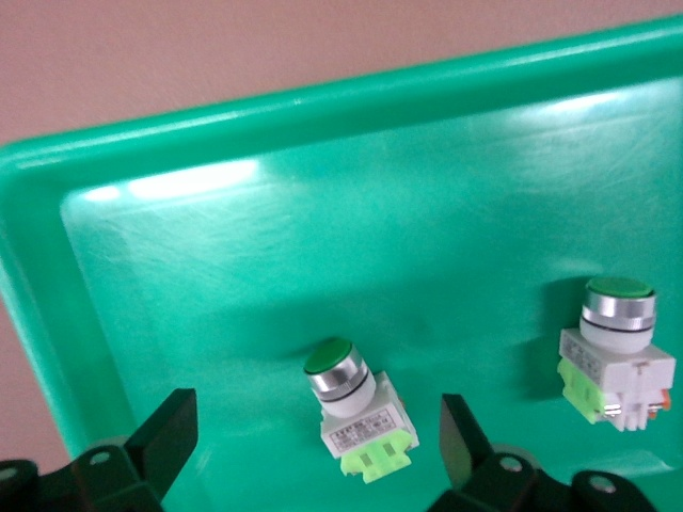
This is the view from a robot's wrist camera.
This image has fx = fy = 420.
I want to know how far the green button at (x=358, y=411) is from the camera. Answer in centimeters. Roughly is fine.
Answer: Approximately 19 cm.
In terms of distance to the camera, which is greater: the point at (x=514, y=90) or the point at (x=397, y=374)?
Answer: The point at (x=397, y=374) is more distant.
From the green button at (x=358, y=411), how far is the point at (x=631, y=420)? Answer in centimeters. Roughly is fine.
Answer: Approximately 12 cm.
How far from the point at (x=514, y=90) is the point at (x=447, y=243)? Answer in centimeters. Roughly is fine.
Answer: 7 cm
Given 13 cm, is the point at (x=384, y=470) nearer the camera than that?
Answer: nope
